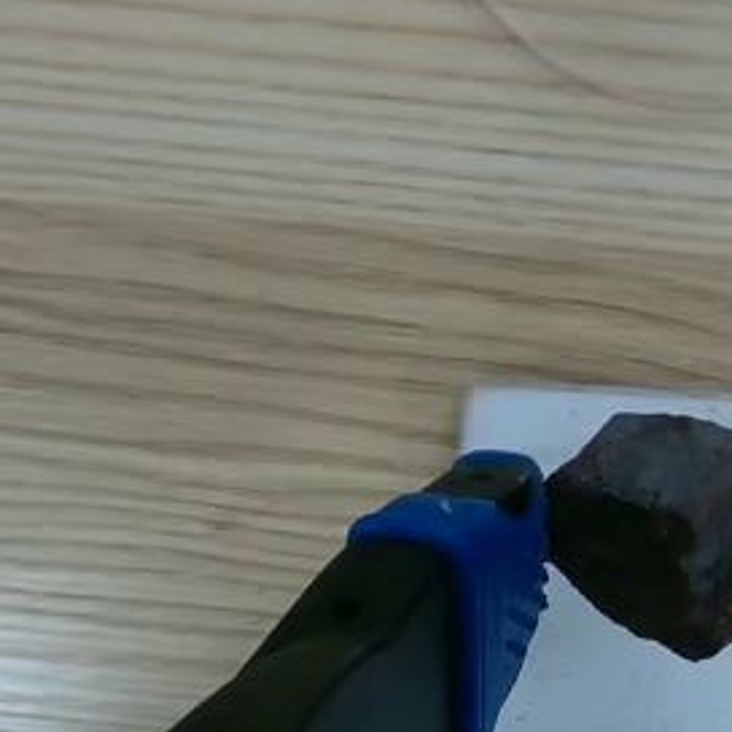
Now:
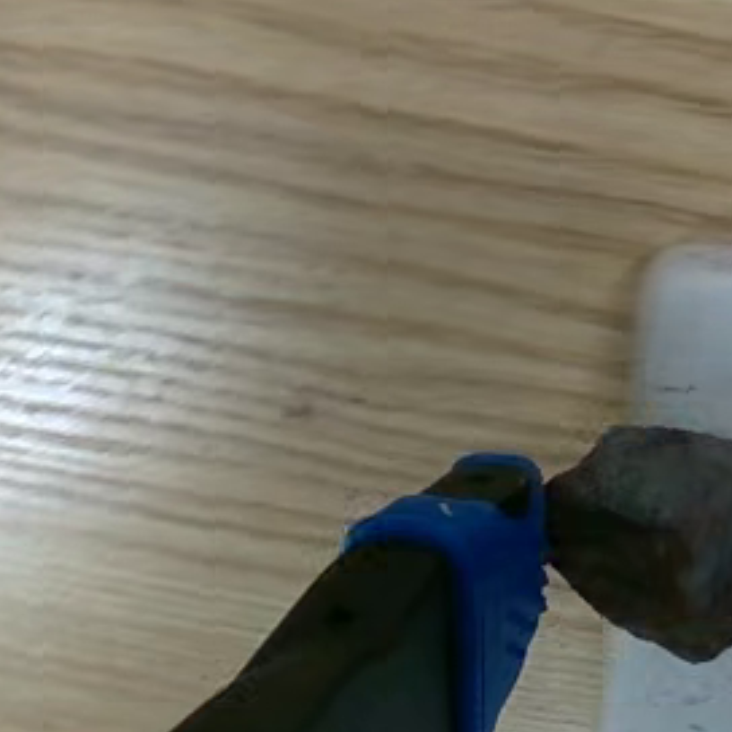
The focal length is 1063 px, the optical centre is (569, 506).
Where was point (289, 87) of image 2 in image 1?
[227, 295]
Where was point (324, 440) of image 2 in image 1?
[238, 546]
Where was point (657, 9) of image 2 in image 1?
[464, 240]
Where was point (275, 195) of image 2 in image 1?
[213, 366]
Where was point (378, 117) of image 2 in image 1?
[286, 312]
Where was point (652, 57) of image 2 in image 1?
[462, 268]
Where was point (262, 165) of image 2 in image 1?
[205, 347]
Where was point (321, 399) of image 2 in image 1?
[238, 514]
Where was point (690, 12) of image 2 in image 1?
[483, 241]
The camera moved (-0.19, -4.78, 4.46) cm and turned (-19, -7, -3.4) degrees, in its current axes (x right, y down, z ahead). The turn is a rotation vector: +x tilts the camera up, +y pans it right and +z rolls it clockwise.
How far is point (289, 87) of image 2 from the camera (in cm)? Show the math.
Same point in image 1: (227, 295)
Lens distortion: small
Corrected for the turn = (227, 295) rotated by (19, 7, 3.4) degrees = (356, -118)
Disparity in y = -118 - 87 = -205 px
Pixels from centre = -118 - 506 = -624 px
Depth = (focal length * move down - pixels from centre * move ahead) / disparity = (1063 * (-4.78) - (-624) * 4.46) / (-205) = (-5081.14 - (-2783.04)) / (-205) = -2298.1 / (-205) = 11.2 cm
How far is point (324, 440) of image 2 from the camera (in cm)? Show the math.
Same point in image 1: (238, 546)
Lens distortion: small
Corrected for the turn = (238, 546) rotated by (19, 7, 3.4) degrees = (374, 172)
Disparity in y = 172 - 440 = -268 px
Pixels from centre = 172 - 506 = -334 px
Depth = (focal length * move down - pixels from centre * move ahead) / disparity = (1063 * (-4.78) - (-334) * 4.46) / (-268) = (-5081.14 - (-1489.64)) / (-268) = -3591.5 / (-268) = 13.4 cm
